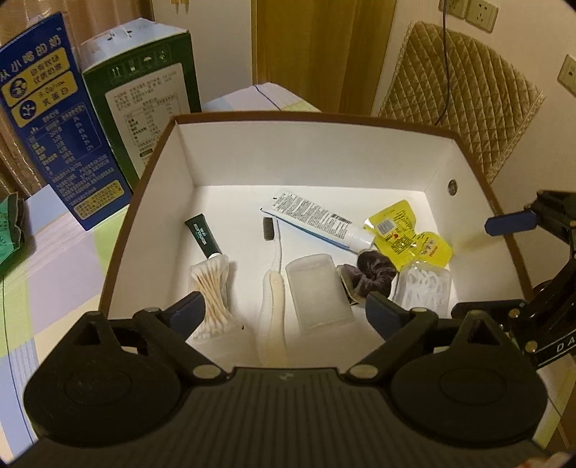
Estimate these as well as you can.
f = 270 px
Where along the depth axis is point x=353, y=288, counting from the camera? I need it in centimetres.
24.8
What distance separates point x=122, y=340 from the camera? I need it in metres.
0.081
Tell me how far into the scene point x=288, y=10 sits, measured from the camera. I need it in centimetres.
41.5
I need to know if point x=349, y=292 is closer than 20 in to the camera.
Yes.
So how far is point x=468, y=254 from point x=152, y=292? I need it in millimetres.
334
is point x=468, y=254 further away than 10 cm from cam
Yes.
